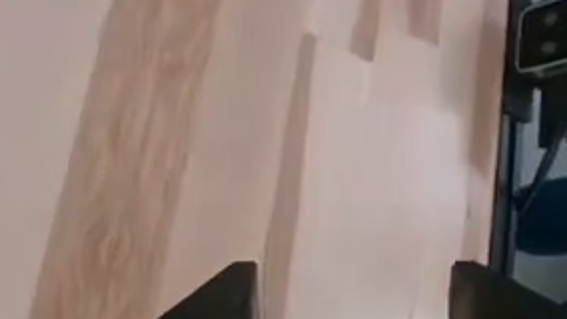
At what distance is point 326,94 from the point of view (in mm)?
344

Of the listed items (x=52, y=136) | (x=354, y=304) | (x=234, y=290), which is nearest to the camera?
(x=234, y=290)

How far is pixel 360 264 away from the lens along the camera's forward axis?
33.5 cm

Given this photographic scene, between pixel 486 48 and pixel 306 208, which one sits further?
pixel 486 48

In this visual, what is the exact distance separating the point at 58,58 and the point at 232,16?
8.9 centimetres

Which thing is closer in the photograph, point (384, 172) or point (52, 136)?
point (52, 136)

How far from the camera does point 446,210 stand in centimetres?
37.5

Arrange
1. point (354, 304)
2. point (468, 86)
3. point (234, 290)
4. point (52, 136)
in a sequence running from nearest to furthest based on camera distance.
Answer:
point (234, 290) → point (52, 136) → point (354, 304) → point (468, 86)

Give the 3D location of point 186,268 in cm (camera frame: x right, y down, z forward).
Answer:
(-4.2, 4.8, 28.4)

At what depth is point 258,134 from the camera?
0.317m

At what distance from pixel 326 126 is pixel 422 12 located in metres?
0.109

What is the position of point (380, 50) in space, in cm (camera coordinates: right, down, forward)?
(5.5, -6.2, 37.0)

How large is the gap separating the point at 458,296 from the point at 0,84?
21.6 cm

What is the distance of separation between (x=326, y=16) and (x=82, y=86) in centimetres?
14.1

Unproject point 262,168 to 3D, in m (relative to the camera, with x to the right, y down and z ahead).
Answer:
(-0.010, 0.005, 0.314)

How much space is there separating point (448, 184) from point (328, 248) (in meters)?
0.096

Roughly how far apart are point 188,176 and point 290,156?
0.056 metres

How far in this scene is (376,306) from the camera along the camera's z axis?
0.335 meters

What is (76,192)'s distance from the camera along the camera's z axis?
26.6cm

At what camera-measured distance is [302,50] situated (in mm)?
341

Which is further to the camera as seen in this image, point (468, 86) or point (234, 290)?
point (468, 86)

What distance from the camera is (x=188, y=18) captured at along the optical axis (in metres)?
0.309

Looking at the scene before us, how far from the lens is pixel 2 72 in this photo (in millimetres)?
260
